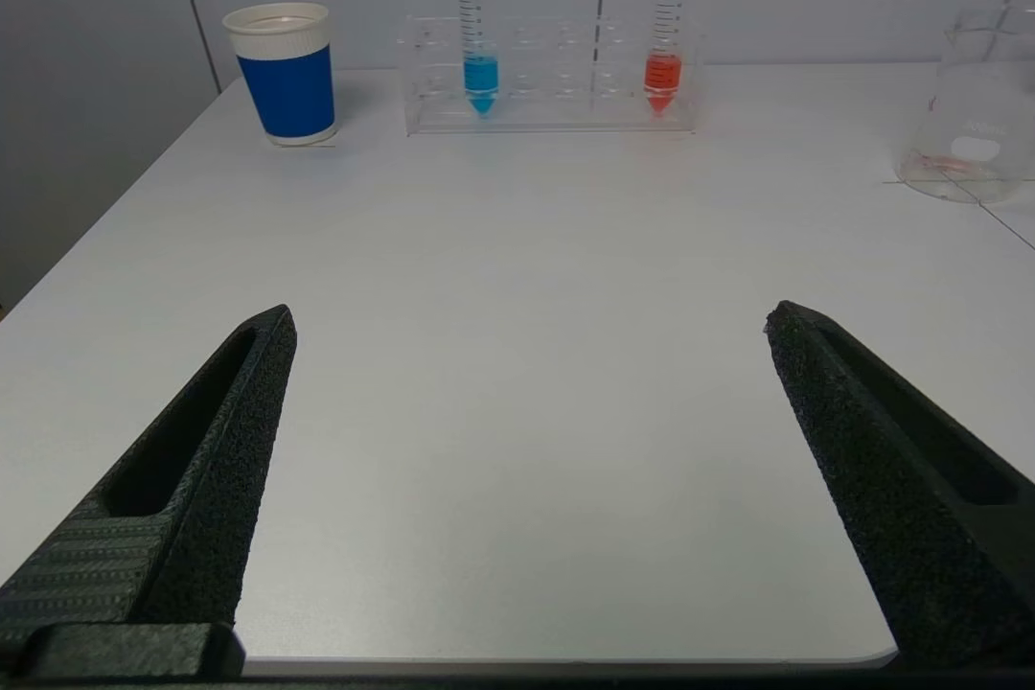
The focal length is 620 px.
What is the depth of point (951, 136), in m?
0.409
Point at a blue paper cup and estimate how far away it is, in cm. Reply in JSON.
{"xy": [281, 36], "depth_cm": 44.9}
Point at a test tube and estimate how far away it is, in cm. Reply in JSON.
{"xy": [481, 68], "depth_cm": 49.7}
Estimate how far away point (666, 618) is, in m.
0.212
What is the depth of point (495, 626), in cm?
21.2
